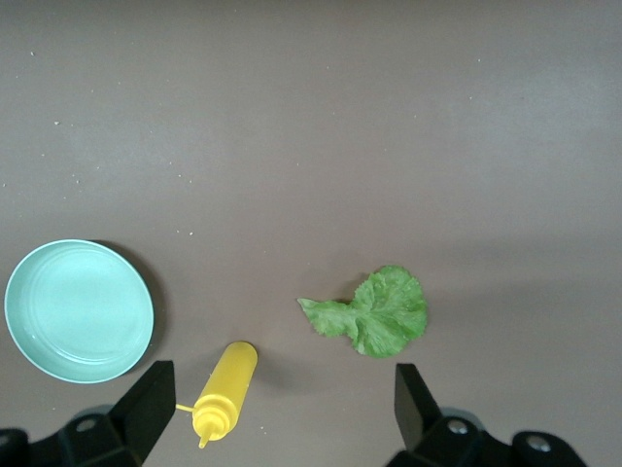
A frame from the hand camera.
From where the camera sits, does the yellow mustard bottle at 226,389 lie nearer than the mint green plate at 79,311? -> Yes.
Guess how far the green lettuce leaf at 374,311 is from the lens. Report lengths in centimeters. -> Roughly 50.1 cm from the viewpoint.
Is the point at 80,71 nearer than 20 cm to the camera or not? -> No.
